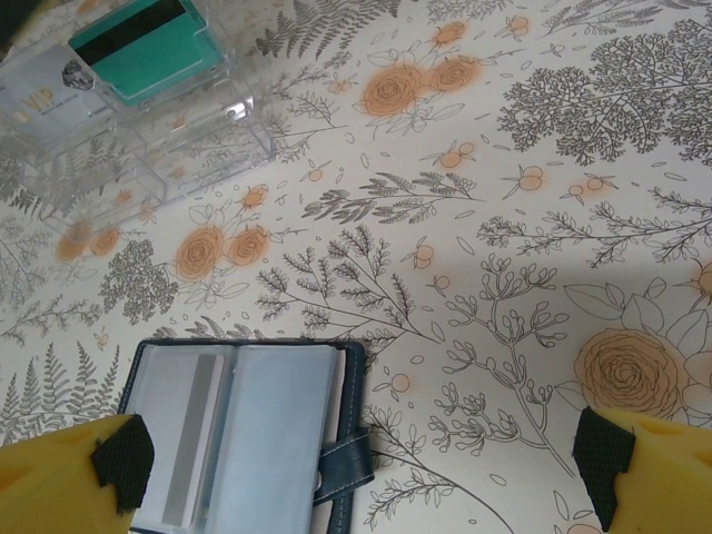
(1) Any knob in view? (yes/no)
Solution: No.
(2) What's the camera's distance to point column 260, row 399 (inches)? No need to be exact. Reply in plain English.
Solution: Roughly 9 inches from the viewpoint.
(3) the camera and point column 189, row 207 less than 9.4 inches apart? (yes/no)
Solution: No.
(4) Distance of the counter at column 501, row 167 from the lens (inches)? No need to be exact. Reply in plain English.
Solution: Roughly 9 inches from the viewpoint.
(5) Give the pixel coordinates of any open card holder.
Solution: column 245, row 434
